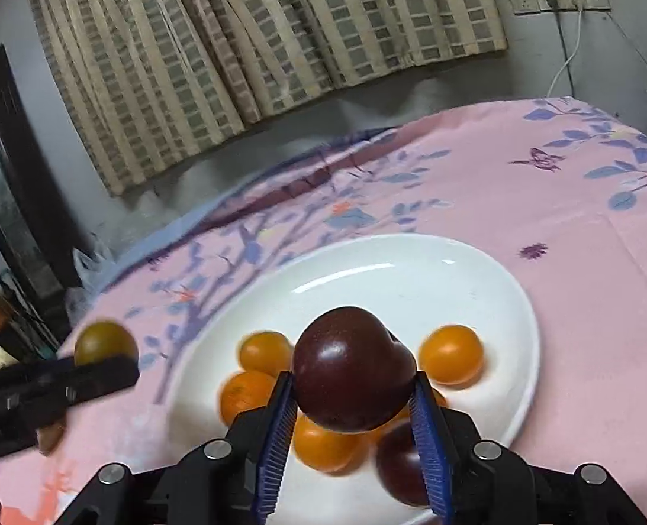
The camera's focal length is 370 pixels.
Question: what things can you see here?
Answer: a white plate with orange and dark purple round fruits, a pink floral cloth, a checked curtain and black gripper parts.

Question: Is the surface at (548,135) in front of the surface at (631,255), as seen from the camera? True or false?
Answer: false

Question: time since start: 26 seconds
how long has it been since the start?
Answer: 26 seconds

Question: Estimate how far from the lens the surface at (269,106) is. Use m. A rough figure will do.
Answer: 0.98 m

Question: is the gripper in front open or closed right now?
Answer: it's partly open, with its fingers apart around a dark round fruit.

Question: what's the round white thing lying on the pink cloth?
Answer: a plate

